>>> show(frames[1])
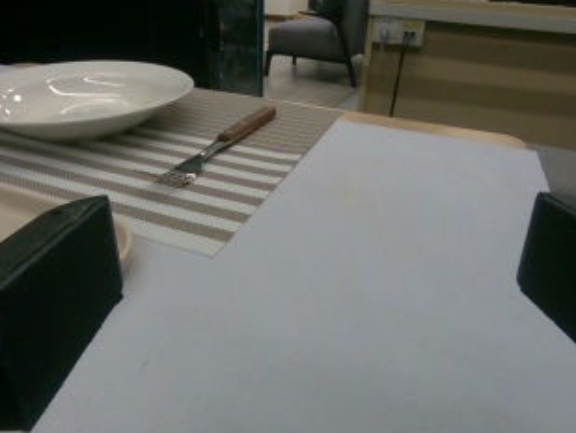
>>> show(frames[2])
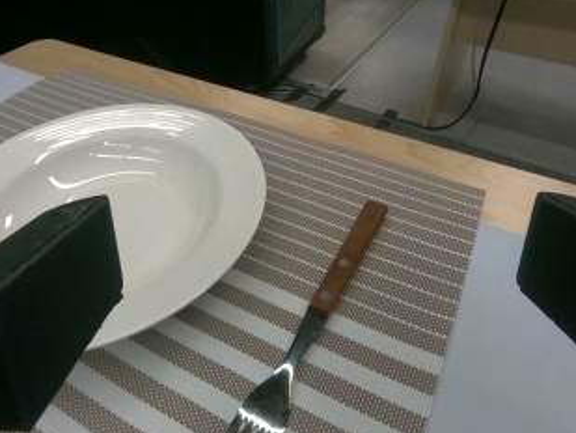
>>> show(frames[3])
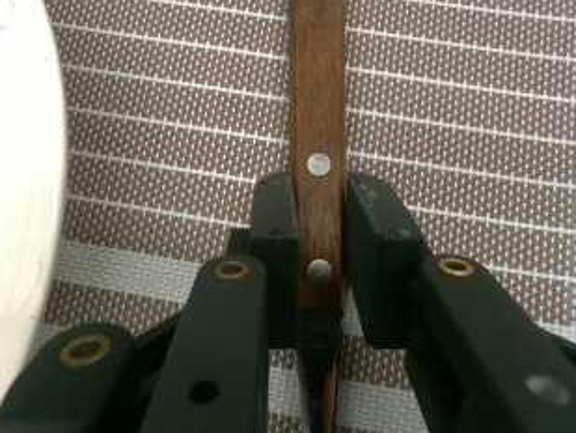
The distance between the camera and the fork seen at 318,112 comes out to 0.09 meters.
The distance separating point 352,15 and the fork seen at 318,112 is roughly 0.05 meters.
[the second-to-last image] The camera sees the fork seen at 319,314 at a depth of 0.23 meters.
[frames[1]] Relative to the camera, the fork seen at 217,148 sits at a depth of 0.35 meters.
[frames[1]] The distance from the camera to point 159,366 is 0.17 meters.
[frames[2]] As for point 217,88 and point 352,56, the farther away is point 352,56.
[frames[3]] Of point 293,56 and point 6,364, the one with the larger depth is point 293,56.
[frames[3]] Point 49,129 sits 0.08 meters from the camera.
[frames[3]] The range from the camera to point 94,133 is 0.12 meters.
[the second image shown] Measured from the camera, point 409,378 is 0.21 meters away.
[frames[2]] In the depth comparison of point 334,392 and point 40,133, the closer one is point 334,392.
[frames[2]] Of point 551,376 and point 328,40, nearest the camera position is point 551,376.
